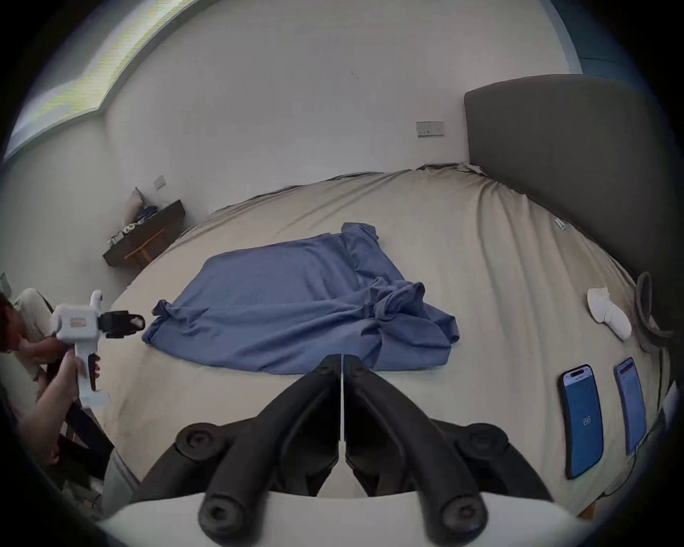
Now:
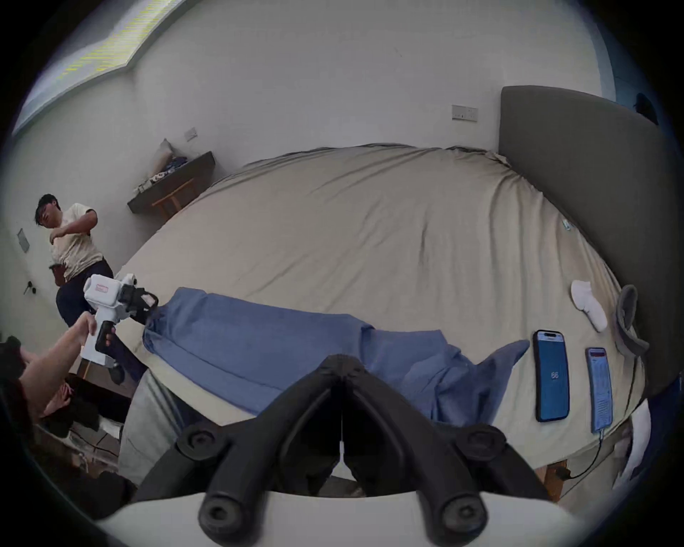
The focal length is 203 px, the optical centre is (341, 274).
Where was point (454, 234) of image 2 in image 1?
[441, 264]
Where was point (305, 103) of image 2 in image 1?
[267, 141]
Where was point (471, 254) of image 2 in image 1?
[468, 287]
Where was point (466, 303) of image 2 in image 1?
[472, 358]
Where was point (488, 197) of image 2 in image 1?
[471, 211]
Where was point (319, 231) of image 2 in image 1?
[278, 284]
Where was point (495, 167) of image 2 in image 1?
[470, 179]
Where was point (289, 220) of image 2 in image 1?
[248, 273]
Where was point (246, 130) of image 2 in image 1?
[212, 176]
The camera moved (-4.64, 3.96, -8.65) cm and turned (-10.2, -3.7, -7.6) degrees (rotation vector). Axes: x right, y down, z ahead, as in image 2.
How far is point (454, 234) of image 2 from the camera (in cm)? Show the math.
Same point in image 1: (441, 264)
Lens distortion: too large to triangulate
Depth by eye: about 42.0 cm
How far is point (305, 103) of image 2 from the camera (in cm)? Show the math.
Same point in image 1: (267, 141)
Lens distortion: too large to triangulate
Depth by eye: about 102.7 cm
